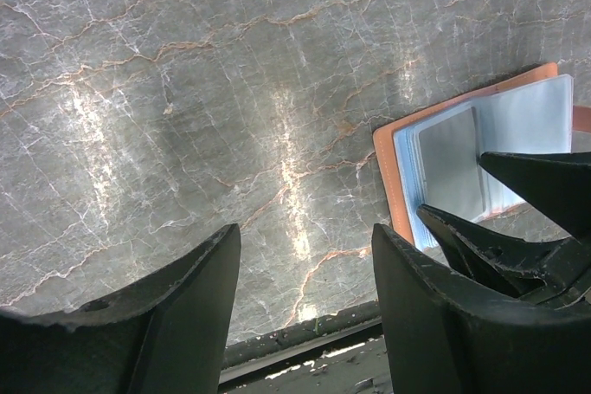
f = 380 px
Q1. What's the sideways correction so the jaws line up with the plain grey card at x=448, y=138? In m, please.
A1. 0.098 m right

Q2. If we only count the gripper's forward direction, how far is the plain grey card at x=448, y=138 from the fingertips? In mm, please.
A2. 109 mm

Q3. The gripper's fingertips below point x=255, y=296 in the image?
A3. no

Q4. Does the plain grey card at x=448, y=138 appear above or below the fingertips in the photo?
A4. above

